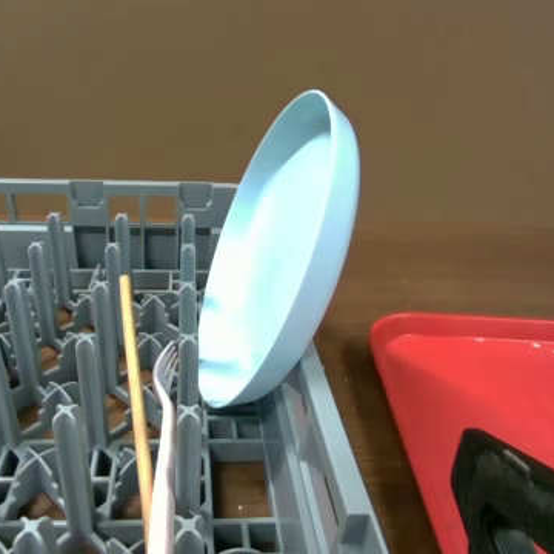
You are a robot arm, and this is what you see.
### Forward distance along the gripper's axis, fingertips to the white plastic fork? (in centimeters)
Around 17.7 cm

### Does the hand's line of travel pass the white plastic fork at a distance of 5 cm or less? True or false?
False

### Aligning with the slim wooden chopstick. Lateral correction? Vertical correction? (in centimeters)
Left 3.3 cm, down 10.8 cm

